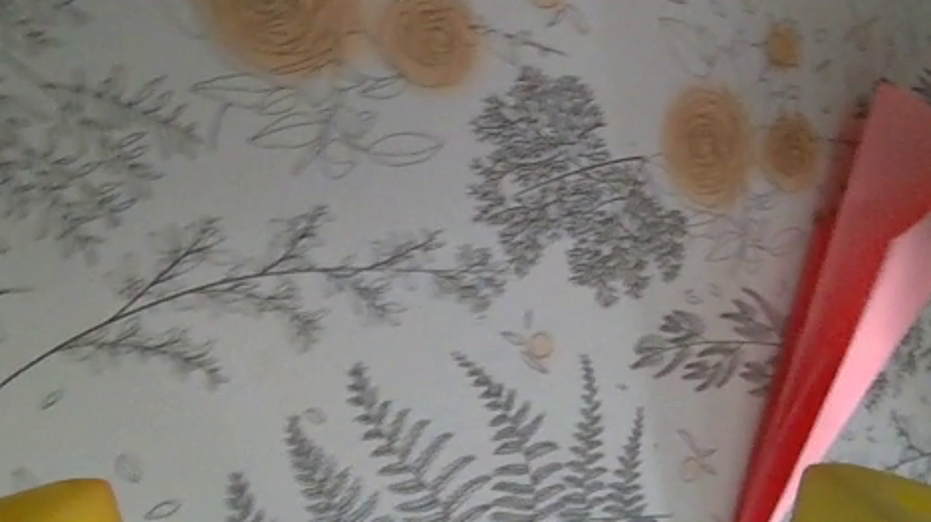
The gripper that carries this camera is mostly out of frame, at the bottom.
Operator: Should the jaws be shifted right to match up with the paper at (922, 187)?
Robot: Yes
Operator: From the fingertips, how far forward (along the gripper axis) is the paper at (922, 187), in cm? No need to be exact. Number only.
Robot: 20
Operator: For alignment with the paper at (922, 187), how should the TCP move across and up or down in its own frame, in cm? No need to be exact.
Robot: 18 to the right and 4 down
